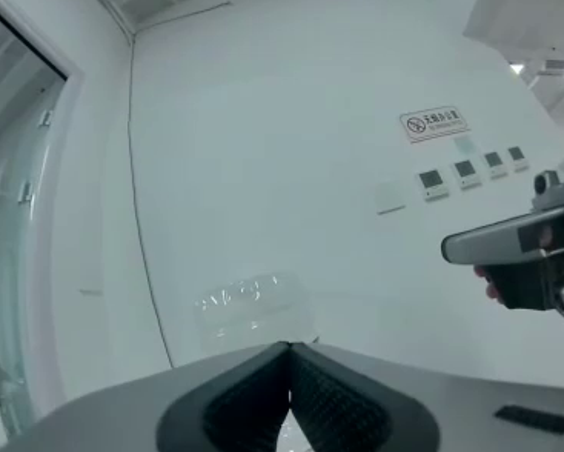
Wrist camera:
Question: Give the depth of the bottle seen at (243, 308) relative to the camera.
1: 595 millimeters
2: 387 millimeters
Answer: 2

Question: I'm checking: point (182, 171) further than 1000 millimeters from the camera?
1: No
2: Yes
Answer: 1

Question: Where along the depth axis is point (460, 292), counting from the camera?
1: 546 millimeters
2: 1098 millimeters
Answer: 1

Question: Give me the range from the camera to point (237, 77).
1: 1747 millimeters
2: 874 millimeters
3: 437 millimeters
Answer: 2

Question: need distance the bottle seen at (243, 308) to point (397, 91)
1: 513 millimeters
2: 2673 millimeters
3: 1542 millimeters
4: 890 millimeters
Answer: 4

